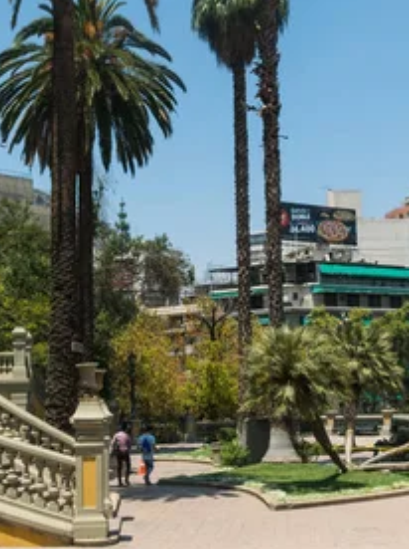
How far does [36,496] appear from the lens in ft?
57.2

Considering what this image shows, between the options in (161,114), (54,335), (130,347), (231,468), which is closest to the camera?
(54,335)

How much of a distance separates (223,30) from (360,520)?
25.5 meters

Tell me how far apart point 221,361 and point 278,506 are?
1538 inches

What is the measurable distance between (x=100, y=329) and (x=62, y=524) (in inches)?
1637

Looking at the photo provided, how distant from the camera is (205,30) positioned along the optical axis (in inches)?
1666

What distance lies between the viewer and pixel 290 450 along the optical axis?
3481 cm

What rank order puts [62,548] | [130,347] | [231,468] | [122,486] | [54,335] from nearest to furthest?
[62,548], [54,335], [122,486], [231,468], [130,347]

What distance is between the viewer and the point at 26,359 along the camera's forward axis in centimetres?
3341

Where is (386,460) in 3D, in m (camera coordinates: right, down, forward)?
(5.25, 5.34, 30.98)

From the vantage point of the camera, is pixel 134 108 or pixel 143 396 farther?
pixel 143 396

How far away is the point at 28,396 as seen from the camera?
3326cm

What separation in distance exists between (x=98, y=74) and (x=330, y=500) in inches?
801

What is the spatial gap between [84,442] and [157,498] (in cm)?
815

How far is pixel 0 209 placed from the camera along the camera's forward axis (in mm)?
66109

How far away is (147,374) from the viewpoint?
60.8 m

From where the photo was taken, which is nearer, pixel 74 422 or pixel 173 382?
pixel 74 422

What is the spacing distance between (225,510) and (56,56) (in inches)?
421

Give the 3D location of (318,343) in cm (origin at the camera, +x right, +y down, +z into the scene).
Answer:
(286, 170, 2674)

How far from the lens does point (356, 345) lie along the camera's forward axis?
3128 centimetres

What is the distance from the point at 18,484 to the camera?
17.5 metres

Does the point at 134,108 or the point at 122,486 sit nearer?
the point at 122,486

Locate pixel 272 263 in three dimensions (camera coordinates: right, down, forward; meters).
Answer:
(2.27, -0.37, 35.24)
